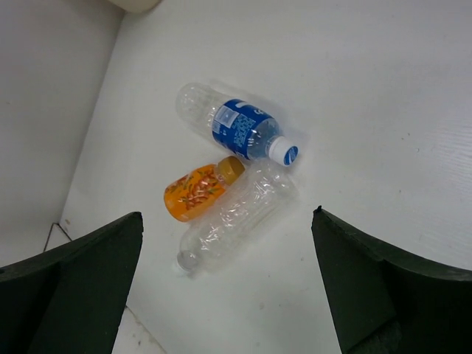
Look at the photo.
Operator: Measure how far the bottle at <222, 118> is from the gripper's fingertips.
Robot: 24.3 centimetres.
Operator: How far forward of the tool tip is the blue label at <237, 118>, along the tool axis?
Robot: 20.5 centimetres.
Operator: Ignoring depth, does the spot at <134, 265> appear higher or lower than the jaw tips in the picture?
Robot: Lower.
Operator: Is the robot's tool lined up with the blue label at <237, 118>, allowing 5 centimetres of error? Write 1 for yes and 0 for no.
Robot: 0
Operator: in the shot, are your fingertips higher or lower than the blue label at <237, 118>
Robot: Lower.
